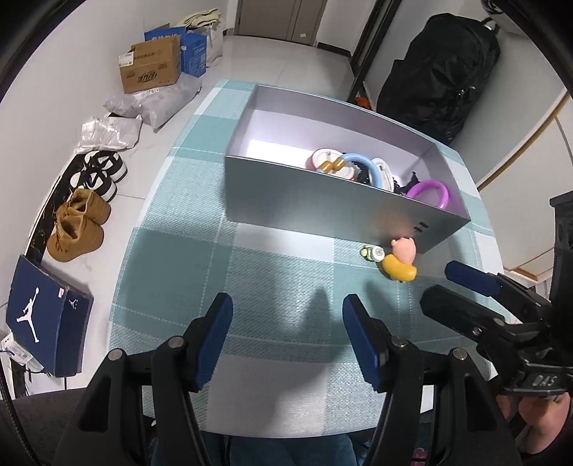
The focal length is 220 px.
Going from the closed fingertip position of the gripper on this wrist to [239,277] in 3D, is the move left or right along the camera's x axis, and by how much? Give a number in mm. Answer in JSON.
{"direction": "left", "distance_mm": 30}

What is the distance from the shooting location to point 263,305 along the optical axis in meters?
0.136

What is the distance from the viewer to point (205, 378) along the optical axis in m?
0.069

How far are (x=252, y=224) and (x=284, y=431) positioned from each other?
0.476 ft

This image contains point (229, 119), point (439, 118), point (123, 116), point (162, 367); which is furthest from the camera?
point (123, 116)

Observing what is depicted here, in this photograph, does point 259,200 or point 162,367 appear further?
point 259,200

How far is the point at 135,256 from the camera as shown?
129 millimetres

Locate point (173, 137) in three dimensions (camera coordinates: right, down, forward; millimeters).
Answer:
(-450, -424, 722)

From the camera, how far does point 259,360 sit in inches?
4.75

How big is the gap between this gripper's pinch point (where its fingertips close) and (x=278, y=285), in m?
0.016

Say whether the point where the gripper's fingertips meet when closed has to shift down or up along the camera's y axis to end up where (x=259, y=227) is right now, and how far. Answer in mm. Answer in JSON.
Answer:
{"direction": "up", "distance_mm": 47}

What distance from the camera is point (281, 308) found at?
0.138 metres

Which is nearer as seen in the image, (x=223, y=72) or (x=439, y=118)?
(x=439, y=118)

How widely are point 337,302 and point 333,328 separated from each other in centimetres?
1.9

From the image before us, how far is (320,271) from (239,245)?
0.195 ft

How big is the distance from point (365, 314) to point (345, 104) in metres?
0.164

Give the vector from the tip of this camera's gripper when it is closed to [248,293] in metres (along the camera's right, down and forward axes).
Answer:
(-0.024, -0.003, 0.007)

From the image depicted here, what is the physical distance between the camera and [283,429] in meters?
0.102

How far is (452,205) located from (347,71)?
1915 millimetres

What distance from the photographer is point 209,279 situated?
0.445 feet

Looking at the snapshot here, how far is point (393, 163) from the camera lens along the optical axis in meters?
0.204

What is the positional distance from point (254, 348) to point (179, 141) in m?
0.192

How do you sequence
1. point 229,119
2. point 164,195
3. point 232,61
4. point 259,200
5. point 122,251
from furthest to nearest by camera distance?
point 232,61 > point 122,251 > point 229,119 > point 164,195 > point 259,200

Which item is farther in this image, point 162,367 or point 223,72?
point 223,72

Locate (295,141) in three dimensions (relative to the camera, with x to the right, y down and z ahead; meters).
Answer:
(0.009, -0.098, 0.196)

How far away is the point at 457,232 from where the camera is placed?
0.208 metres

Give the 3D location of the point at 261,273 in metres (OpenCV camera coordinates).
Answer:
(-0.016, 0.019, 0.145)
